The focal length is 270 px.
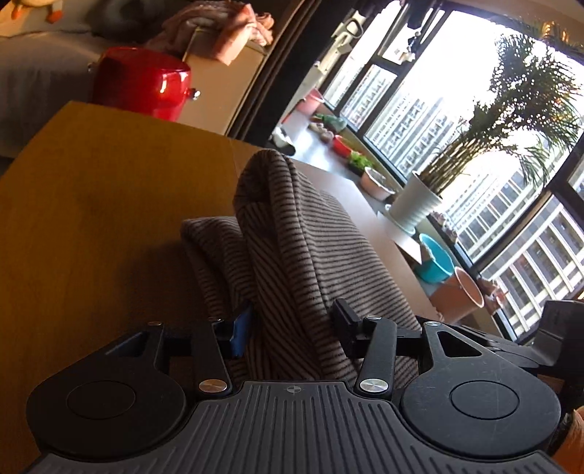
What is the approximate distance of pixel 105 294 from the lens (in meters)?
0.15

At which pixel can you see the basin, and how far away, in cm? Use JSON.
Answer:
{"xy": [436, 263], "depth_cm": 154.6}

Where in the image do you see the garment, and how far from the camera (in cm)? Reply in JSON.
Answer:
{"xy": [292, 248], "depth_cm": 14.0}

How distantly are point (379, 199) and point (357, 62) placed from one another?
234.4 cm

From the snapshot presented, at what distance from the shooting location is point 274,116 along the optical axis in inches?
55.49

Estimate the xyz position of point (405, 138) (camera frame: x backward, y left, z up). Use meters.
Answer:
(-2.514, -1.167, 1.051)

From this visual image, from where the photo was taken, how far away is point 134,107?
17.57 inches

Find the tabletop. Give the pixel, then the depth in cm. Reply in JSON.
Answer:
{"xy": [110, 204], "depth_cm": 19.8}

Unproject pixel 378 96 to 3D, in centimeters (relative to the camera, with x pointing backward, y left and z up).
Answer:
(-283.5, -103.2, 173.2)

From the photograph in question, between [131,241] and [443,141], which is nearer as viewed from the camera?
[131,241]

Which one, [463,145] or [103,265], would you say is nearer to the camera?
[103,265]

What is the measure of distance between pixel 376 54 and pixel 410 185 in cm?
224.1

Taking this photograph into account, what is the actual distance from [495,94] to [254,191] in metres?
2.28

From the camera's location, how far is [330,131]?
9.663 ft

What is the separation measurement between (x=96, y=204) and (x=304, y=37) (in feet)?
4.22

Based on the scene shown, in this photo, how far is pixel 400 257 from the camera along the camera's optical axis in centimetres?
41.8

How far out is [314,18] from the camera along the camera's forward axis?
0.96 meters

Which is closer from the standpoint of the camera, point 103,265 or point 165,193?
point 103,265

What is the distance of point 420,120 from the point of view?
2356 mm

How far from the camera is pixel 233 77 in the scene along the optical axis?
71.1 centimetres

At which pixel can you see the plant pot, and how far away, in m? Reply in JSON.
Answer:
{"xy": [414, 208], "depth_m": 1.831}
